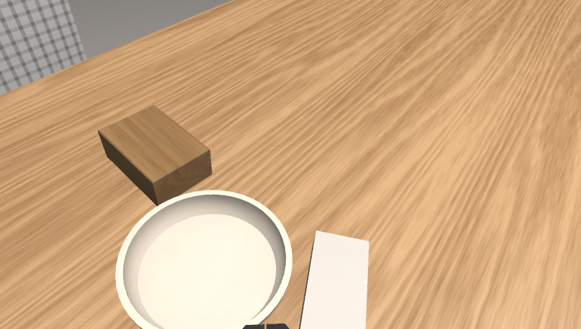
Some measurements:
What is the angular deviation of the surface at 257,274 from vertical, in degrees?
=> 90
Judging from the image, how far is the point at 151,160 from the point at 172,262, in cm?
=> 6.2
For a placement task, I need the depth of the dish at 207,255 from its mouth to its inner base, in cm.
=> 1.3
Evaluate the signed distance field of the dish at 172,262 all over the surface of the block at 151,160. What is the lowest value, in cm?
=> 1.0
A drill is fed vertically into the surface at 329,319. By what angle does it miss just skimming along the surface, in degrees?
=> 90
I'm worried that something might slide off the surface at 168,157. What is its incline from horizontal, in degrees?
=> 0
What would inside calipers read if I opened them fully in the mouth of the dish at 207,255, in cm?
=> 8.0
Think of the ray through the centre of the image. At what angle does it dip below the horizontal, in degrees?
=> 46
